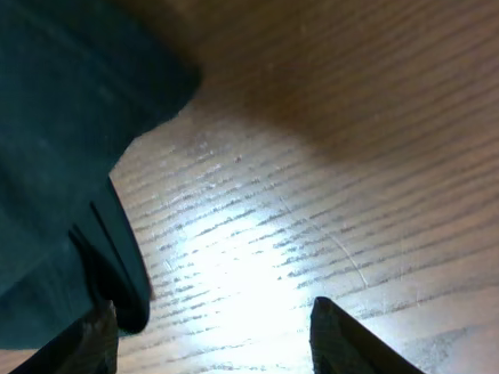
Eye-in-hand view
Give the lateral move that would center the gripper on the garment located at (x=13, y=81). 7.5 cm left
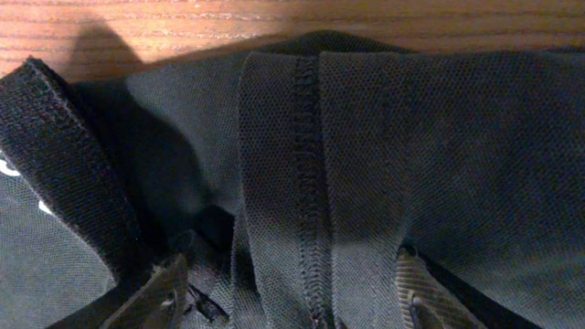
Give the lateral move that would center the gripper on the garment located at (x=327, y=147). 1.1 cm right
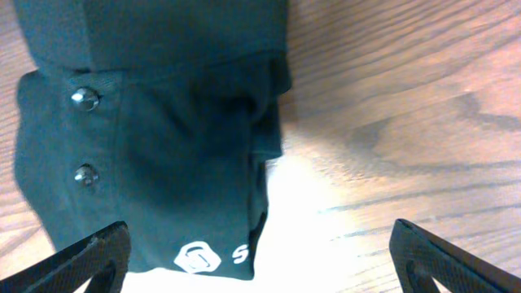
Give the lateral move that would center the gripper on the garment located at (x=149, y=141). 5.4 cm left
